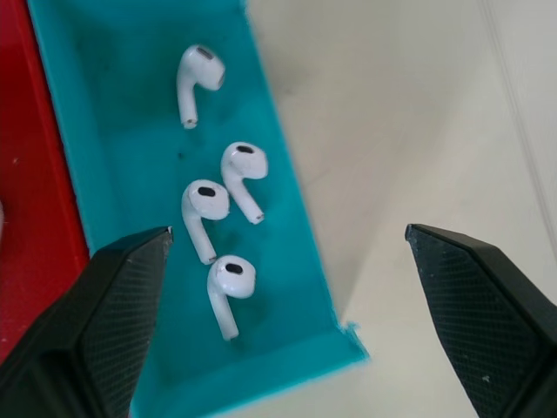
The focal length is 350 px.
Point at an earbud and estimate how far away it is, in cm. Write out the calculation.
Position in the image: (202, 69)
Edges: (178, 107), (212, 53)
Apparent span = √((212 - 178)² + (107 - 53)²) = 64 px
True span ≈ 3.4 cm
Depth = focal length × true span / apparent span = 350 × 3.4 / 64 = 18.6 cm
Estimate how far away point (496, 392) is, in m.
0.065
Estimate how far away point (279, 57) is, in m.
0.197
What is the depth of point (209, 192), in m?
0.174
